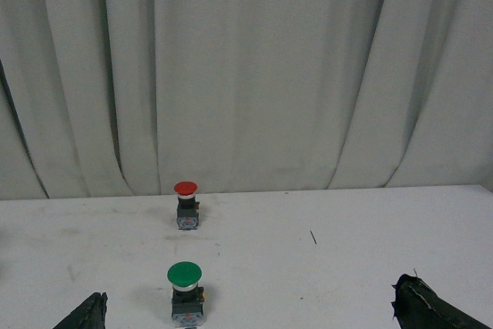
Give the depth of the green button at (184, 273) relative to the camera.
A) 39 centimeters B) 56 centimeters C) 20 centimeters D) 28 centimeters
A)
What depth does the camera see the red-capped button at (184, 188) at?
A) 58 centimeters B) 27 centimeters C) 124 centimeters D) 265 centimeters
A)
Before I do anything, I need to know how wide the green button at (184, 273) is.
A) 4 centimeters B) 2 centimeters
A)
